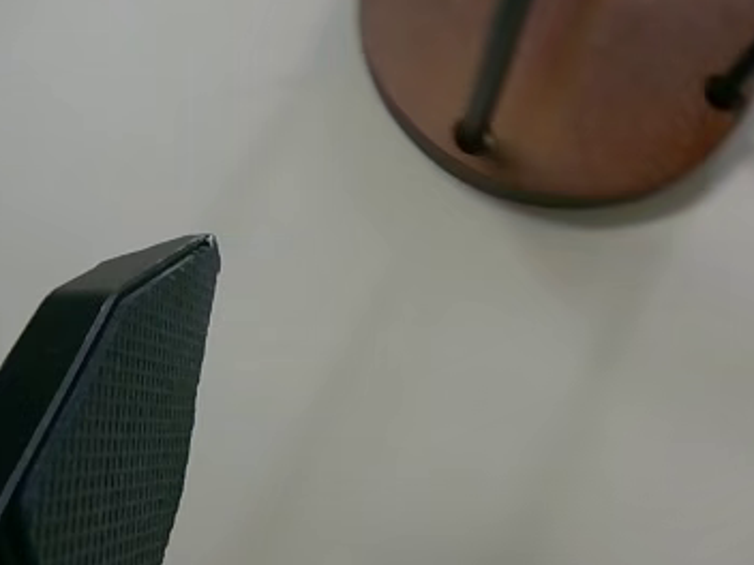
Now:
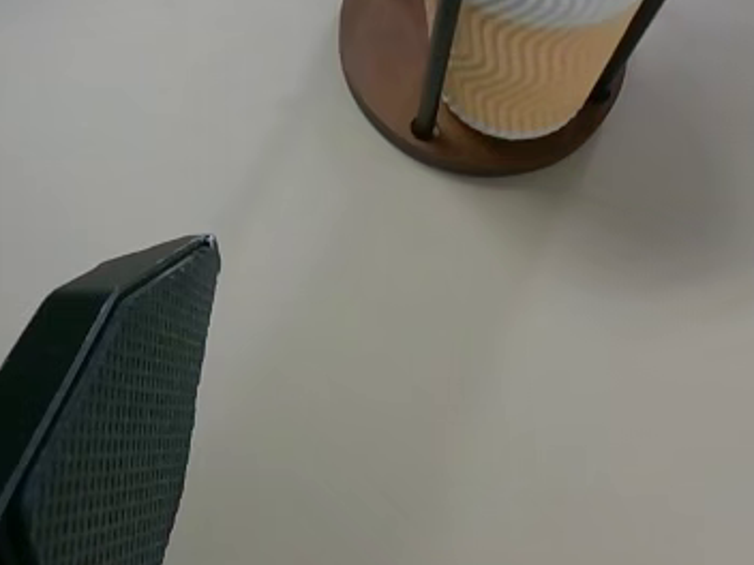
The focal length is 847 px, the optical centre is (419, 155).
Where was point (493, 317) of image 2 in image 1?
[559, 413]
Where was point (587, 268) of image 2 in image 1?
[696, 346]
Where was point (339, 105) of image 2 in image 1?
[353, 96]
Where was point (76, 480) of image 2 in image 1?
on the gripper
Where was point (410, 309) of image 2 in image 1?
[439, 395]
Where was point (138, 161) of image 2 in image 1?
[64, 162]
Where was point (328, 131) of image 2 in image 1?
[336, 131]
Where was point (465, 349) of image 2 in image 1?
[517, 460]
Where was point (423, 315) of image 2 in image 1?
[457, 406]
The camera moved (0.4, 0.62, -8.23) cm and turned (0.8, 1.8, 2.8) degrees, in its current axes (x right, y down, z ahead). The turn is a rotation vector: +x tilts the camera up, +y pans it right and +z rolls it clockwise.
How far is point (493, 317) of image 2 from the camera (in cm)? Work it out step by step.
In image 1: (559, 413)
Lens distortion: small
Without the rotation = (559, 413) rotated by (-0.8, -1.8, -2.8) degrees = (545, 418)
Shift in y = 418 − 317 = 101 px
Pixels from centre = 418 − 155 = 263 px
Depth = (focal length × move down − pixels from centre × move ahead) / shift = (847 × 0.62 − 263 × (-8.23)) / 101 = (525.14 − (-2164.49)) / 101 = 2689.63 / 101 = 26.6 cm
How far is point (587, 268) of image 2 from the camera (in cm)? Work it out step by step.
In image 1: (696, 346)
Lens distortion: small
Without the rotation = (696, 346) rotated by (-0.8, -1.8, -2.8) degrees = (677, 343)
Shift in x = 677 − 587 = 90 px
Pixels from centre = 677 − 419 = 258 px
Depth = (focal length × move right − pixels from centre × move ahead) / shift = (847 × 0.4 − 258 × (-8.23)) / 90 = (338.8 − (-2123.34)) / 90 = 2462.14 / 90 = 27.4 cm
